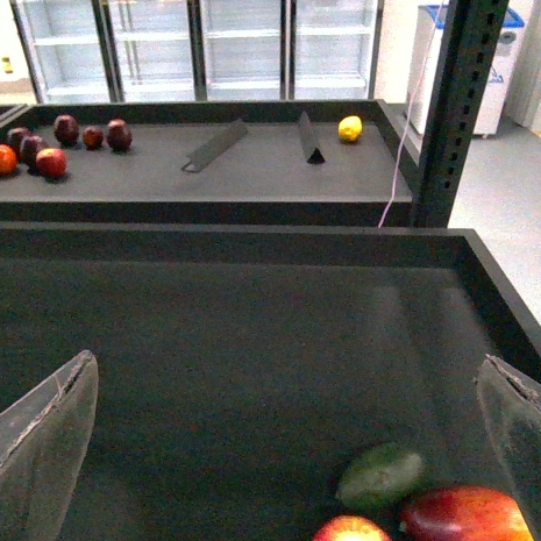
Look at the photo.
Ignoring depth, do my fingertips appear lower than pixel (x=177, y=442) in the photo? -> no
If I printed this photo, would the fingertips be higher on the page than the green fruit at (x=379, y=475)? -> yes
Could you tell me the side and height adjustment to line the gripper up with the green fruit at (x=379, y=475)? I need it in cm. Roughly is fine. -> right 12 / down 34
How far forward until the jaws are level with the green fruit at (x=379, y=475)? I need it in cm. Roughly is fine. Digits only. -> 22
